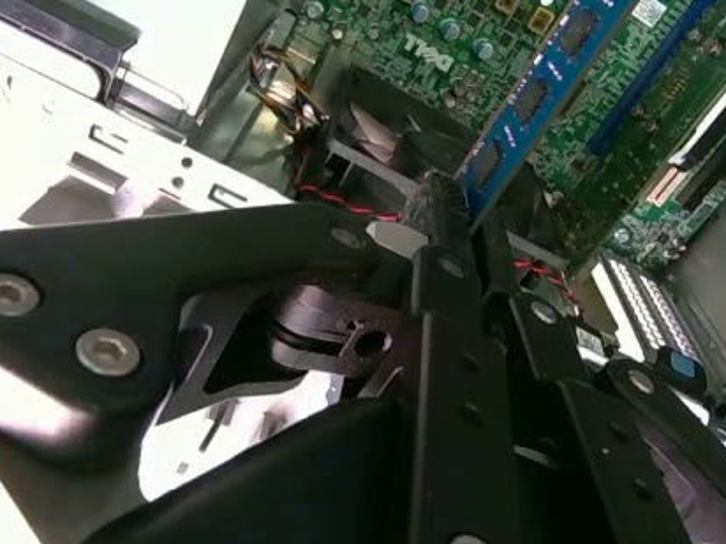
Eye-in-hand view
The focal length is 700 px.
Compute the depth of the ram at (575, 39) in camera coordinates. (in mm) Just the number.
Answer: 151
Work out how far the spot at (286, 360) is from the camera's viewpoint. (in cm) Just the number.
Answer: 11.2
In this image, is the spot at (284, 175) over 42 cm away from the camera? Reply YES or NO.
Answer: NO
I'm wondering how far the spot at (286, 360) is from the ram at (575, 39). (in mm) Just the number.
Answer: 96
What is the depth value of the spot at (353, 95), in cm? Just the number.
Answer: 27.8
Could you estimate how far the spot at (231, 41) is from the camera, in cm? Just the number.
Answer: 21.3
